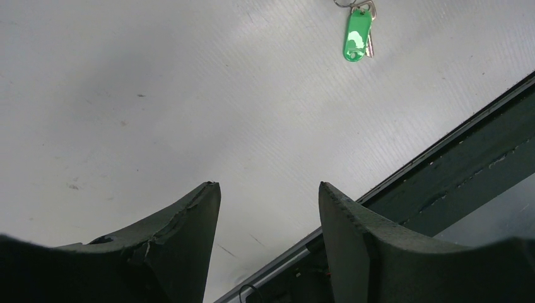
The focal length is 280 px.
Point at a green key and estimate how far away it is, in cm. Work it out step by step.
Location: (359, 23)
Edges: (346, 32), (369, 36)
Size in pixels = √((369 − 346)² + (36 − 32)²) = 23 px
Physical size ≈ 2.3 cm
Depth = focal length × physical size ÷ size in pixels = 280 × 2.3 ÷ 23 = 28.0 cm
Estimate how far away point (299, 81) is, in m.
0.283
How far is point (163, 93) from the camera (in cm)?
27.0
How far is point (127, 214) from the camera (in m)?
0.325
